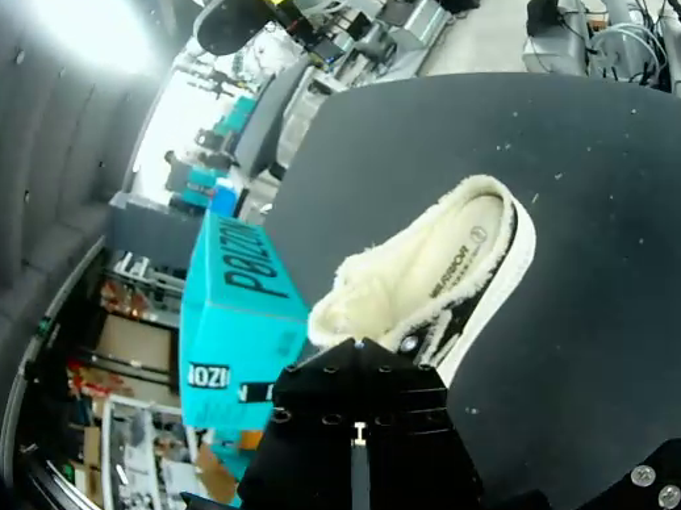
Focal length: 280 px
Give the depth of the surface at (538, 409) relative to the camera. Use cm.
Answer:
13.5 centimeters
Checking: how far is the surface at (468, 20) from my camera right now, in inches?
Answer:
50.2 inches
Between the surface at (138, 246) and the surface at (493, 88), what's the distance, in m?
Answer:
1.939 meters
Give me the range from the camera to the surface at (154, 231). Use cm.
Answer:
148.8 centimeters
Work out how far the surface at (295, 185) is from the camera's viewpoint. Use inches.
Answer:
24.0 inches
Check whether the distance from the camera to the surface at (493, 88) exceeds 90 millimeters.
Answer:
yes
